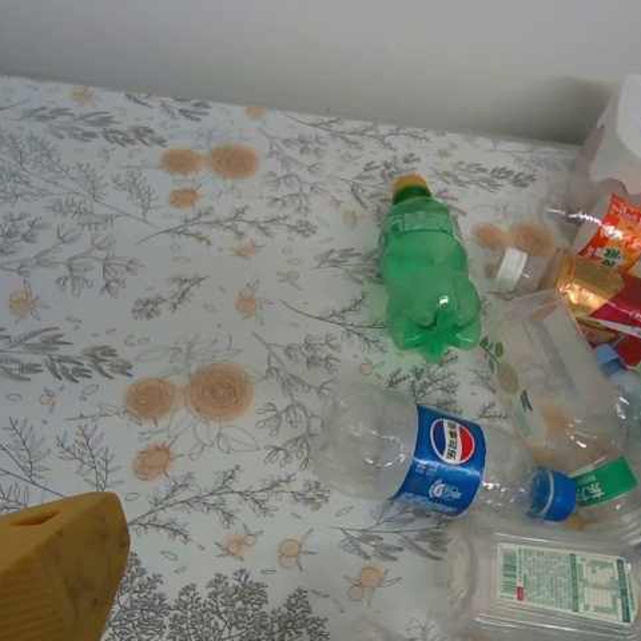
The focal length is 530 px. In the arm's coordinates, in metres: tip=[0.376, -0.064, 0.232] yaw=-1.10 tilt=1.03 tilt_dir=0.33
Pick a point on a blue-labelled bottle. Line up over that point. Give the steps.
Blue-labelled bottle: at (444, 461)
Spot straight below the gripper: (294, 608)
Offset right in the image ≈ 0.069 m
Offset up in the image ≈ 0.066 m
Image right, in the arm's axes = (cos(yaw), sin(yaw)) = (cos(-1.10), sin(-1.10)) = (0.454, -0.891)
Image up, in the arm's axes = (-sin(yaw), cos(yaw)) = (0.891, 0.454)
Move = offset right * image right + offset up * image up = 0.069 * (0.454, -0.891) + 0.066 * (0.891, 0.454) = (0.090, -0.032) m
Target = tip + move = (0.376, -0.064) + (0.090, -0.032) = (0.466, -0.096) m
Distance to move = sqrt(0.090^2 + (-0.032)^2) = 0.096 m
Lined up to begin with (within 0.02 m)? 0.096 >= 0.02, so no
